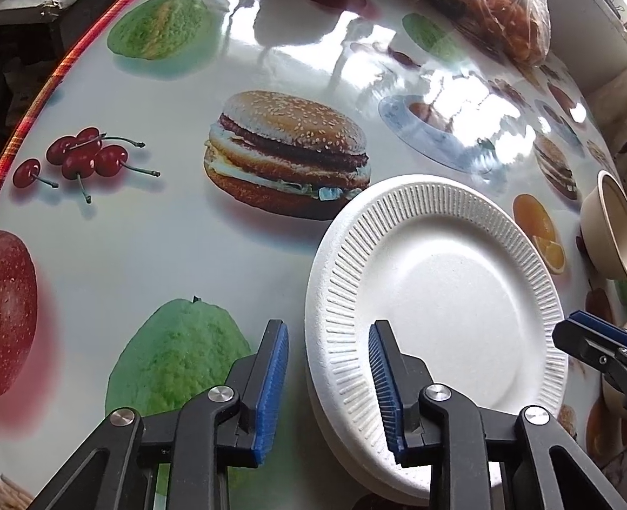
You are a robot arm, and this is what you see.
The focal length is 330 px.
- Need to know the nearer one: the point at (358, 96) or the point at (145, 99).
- The point at (145, 99) is the nearer one.
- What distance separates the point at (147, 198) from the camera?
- That's 144 mm.
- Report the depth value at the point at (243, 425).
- The point at (243, 425) sits about 75 mm away.
